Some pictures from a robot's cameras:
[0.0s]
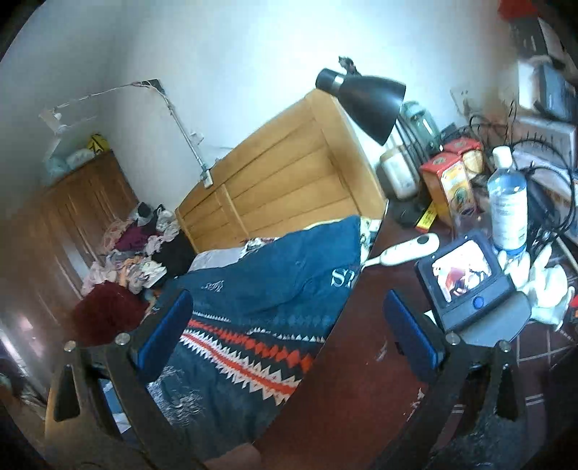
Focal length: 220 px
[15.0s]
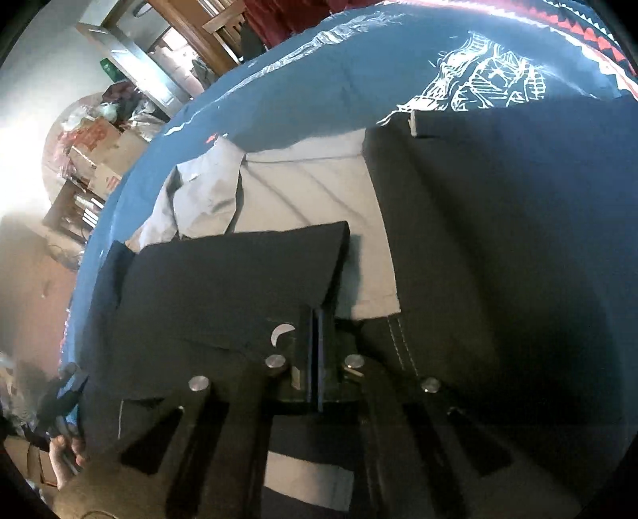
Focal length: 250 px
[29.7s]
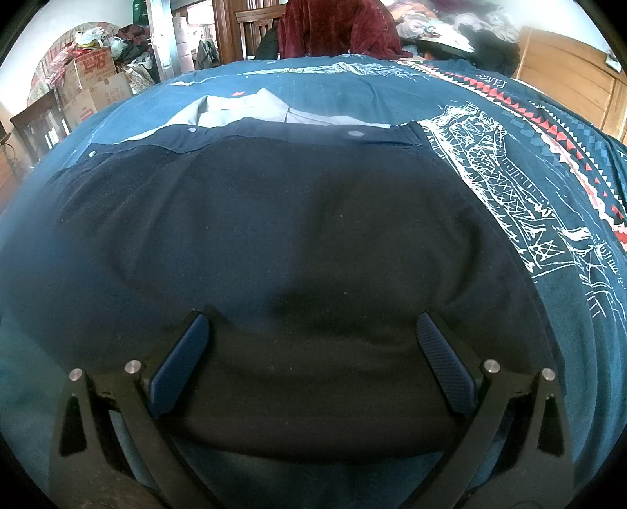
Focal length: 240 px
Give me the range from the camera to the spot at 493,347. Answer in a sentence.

The depth of the spot at 493,347 is 8.3 centimeters.

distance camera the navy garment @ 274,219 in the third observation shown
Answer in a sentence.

The camera is separated from the navy garment @ 274,219 in the third observation shown by 13.4 centimeters.

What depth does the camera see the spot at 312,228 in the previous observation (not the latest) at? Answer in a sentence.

The z-distance from the camera to the spot at 312,228 in the previous observation (not the latest) is 16.3 centimeters.

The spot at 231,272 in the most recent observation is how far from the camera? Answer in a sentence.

Seen from the camera, the spot at 231,272 in the most recent observation lies at a depth of 11.5 centimeters.

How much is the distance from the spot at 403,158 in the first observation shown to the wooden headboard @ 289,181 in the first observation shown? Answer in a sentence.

Measured point to point, the spot at 403,158 in the first observation shown and the wooden headboard @ 289,181 in the first observation shown are 43.4 centimeters apart.

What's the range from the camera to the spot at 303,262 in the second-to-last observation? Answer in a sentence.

The depth of the spot at 303,262 in the second-to-last observation is 15.0 centimeters.

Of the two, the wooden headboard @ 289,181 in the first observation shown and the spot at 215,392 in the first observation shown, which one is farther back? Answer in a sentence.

Of the wooden headboard @ 289,181 in the first observation shown and the spot at 215,392 in the first observation shown, the one with the larger depth is the wooden headboard @ 289,181 in the first observation shown.

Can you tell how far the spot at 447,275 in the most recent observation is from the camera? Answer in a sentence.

The distance between the lens and the spot at 447,275 in the most recent observation is 11.2 centimeters.

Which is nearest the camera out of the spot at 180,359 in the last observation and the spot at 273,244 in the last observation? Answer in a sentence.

Of the spot at 180,359 in the last observation and the spot at 273,244 in the last observation, nearest the camera position is the spot at 180,359 in the last observation.

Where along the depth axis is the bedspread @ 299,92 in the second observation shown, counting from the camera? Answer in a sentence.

Seen from the camera, the bedspread @ 299,92 in the second observation shown lies at a depth of 29.7 centimeters.

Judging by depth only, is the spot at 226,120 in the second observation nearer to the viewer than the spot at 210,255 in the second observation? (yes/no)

No.

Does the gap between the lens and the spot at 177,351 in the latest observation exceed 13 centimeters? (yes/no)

No.

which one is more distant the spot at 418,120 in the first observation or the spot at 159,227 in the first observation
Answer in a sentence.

In terms of distance to the camera, between the spot at 418,120 in the first observation and the spot at 159,227 in the first observation the larger belongs to the spot at 159,227 in the first observation.

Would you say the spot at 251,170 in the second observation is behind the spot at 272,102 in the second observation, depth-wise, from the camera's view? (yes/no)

No.

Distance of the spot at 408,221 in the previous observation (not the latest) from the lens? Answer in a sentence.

The spot at 408,221 in the previous observation (not the latest) is at a depth of 13.1 centimeters.

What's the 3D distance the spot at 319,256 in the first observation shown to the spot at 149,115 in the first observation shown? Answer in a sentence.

A straight line from the spot at 319,256 in the first observation shown to the spot at 149,115 in the first observation shown would be 150.8 centimeters long.

